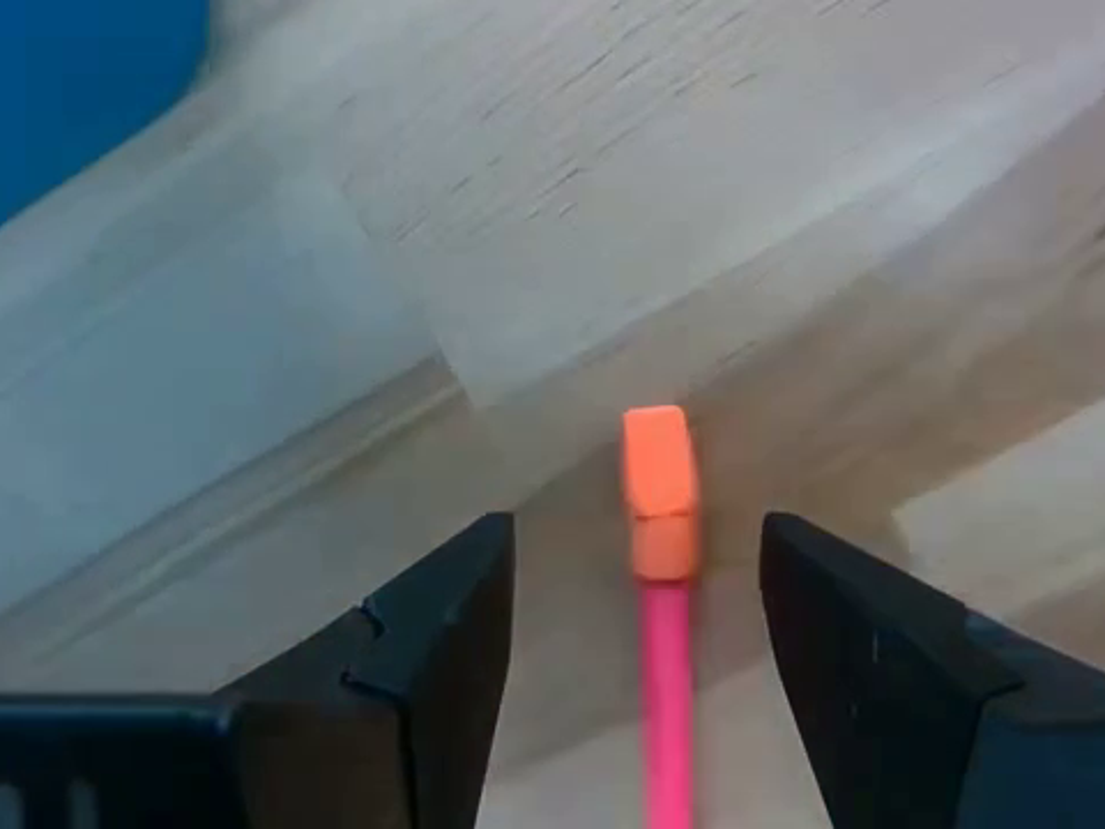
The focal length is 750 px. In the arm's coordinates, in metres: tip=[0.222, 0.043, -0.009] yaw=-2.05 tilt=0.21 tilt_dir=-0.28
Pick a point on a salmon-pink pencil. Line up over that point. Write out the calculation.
Salmon-pink pencil: at (661, 482)
Going straight down, the gripper lands at: (651, 551)
Gap right in the picture ≈ 0.001 m
Gap up in the picture ≈ 0.011 m
Picture right, in the arm's axes = (cos(yaw), sin(yaw)) = (cos(-2.05), sin(-2.05)) = (-0.461, -0.887)
Picture up, in the arm's axes = (-sin(yaw), cos(yaw)) = (0.887, -0.461)
Move = gap right × picture right + gap up × picture up = 0.001 × (-0.461, -0.887) + 0.011 × (0.887, -0.461) = (0.009, -0.006) m
Goal = tip + move = (0.222, 0.043) + (0.009, -0.006) = (0.231, 0.037) m
Distance to move = √(0.009² + (-0.006)²) = 0.011 m
Lined up before moving (within 0.02 m)? 0.011 < 0.02, so yes
